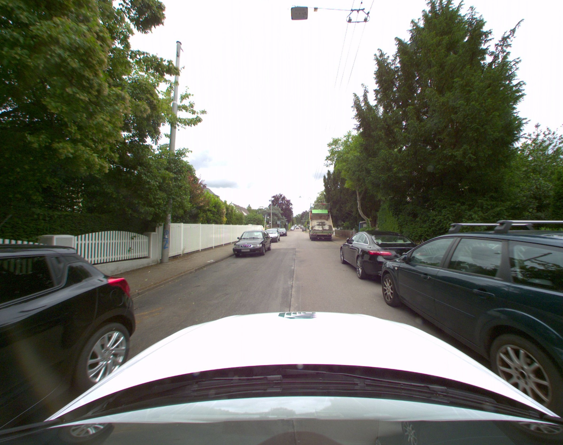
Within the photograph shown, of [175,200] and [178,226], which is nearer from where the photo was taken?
[175,200]

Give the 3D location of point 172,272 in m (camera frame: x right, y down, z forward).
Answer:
(-3.66, 1.67, 7.92)

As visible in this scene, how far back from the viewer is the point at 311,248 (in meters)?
16.7

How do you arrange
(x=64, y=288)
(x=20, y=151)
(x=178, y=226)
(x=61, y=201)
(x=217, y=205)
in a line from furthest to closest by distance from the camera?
(x=217, y=205) → (x=178, y=226) → (x=61, y=201) → (x=20, y=151) → (x=64, y=288)

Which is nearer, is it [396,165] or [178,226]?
[396,165]

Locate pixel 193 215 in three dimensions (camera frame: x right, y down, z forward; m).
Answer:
(-5.11, -0.38, 13.67)

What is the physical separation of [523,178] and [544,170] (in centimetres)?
66

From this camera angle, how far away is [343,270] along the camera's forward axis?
8004mm

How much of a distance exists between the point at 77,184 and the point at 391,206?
14.3m

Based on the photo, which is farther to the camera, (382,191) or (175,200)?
(382,191)

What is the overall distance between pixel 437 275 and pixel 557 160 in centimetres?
1240

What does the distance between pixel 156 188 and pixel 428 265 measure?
27.5 feet

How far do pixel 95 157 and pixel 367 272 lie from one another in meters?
6.82

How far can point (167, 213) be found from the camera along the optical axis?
8.86 metres

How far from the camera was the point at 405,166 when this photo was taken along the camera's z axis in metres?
9.46

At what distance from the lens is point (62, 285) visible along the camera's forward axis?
214 centimetres

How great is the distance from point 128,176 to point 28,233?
308cm

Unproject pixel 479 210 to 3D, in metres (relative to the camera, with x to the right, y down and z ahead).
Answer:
(7.86, -0.45, 8.62)

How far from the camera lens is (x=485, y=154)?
24.6 ft

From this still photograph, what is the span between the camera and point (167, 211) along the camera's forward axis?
8967 mm

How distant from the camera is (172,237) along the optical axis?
10761 mm

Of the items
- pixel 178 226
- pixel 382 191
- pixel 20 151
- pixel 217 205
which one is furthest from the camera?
pixel 217 205

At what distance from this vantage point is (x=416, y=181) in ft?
36.4
